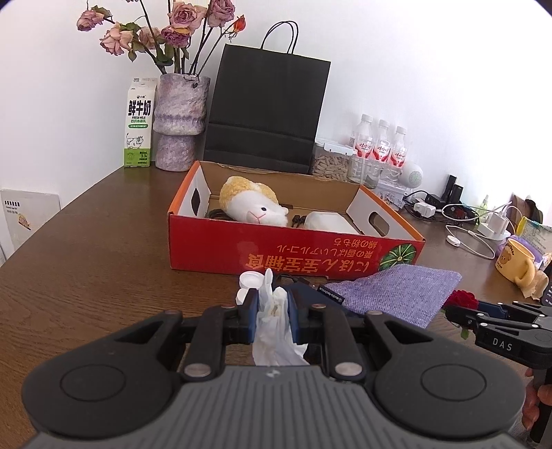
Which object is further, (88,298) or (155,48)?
(155,48)

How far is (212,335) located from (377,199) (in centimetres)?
43.4

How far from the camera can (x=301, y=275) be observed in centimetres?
31.2

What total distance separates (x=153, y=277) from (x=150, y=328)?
202 millimetres

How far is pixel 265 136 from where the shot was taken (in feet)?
1.89

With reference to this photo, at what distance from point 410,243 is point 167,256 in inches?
12.33

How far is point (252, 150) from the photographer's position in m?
0.59

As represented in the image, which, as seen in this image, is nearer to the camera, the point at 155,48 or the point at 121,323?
the point at 121,323

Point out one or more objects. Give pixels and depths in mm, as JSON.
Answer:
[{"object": "crumpled white tissue", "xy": [274, 325], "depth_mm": 127}, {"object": "plush sheep", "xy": [254, 206], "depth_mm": 327}, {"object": "red cardboard box", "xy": [293, 254], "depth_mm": 288}, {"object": "counter", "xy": [86, 276], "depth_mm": 232}]

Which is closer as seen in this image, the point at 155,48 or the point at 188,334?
the point at 188,334

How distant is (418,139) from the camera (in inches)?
27.81

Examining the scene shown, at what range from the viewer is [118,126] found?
614mm

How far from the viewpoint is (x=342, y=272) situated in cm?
31.4

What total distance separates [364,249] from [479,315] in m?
0.16

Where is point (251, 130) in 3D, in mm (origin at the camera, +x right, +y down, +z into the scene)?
(-52, -234, 567)

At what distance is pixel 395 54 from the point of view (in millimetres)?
575

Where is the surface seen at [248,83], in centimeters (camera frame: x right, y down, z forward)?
(-5.9, -33.6, 51.8)

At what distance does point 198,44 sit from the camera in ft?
1.73
